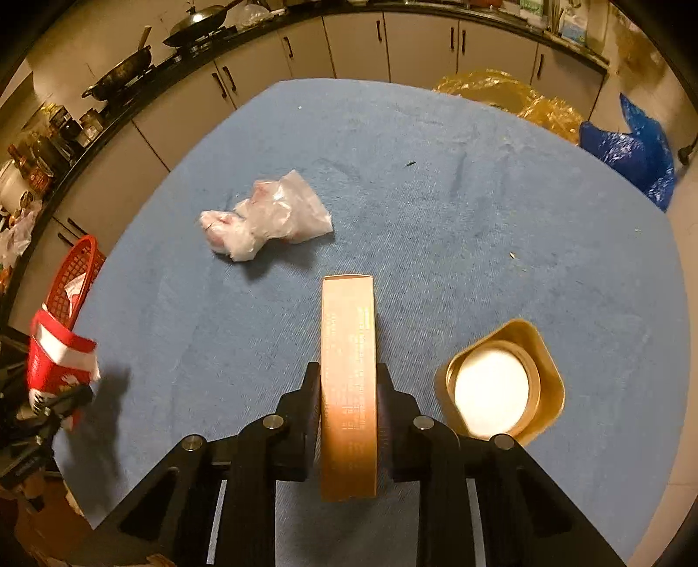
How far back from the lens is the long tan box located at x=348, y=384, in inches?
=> 4.3 inches from the camera.
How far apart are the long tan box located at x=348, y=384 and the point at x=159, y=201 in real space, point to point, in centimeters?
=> Best guess: 32.2 centimeters.
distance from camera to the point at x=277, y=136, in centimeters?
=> Around 26.6 centimeters.
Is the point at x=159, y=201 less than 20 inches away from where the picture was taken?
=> Yes
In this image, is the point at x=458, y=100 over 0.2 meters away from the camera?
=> Yes
